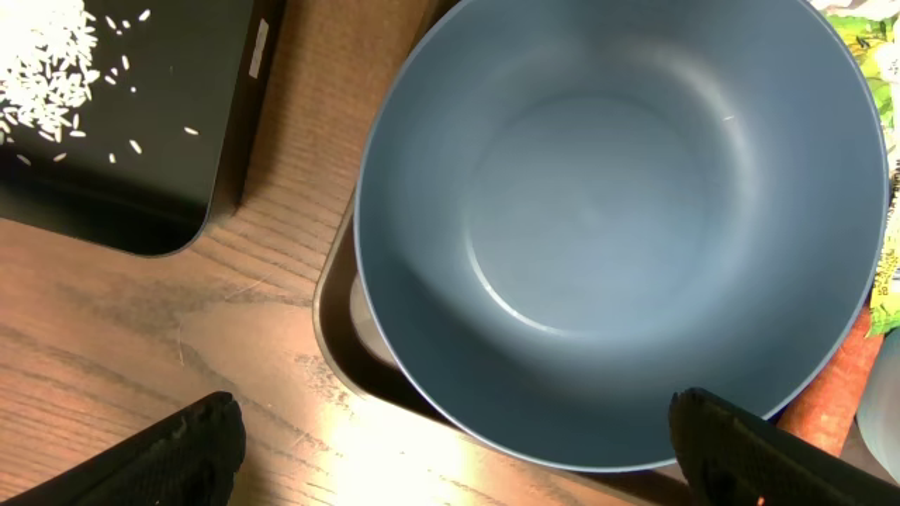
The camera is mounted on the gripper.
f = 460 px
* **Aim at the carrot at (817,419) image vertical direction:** Down
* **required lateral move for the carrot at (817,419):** Right
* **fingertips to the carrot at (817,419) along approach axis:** 8.9cm
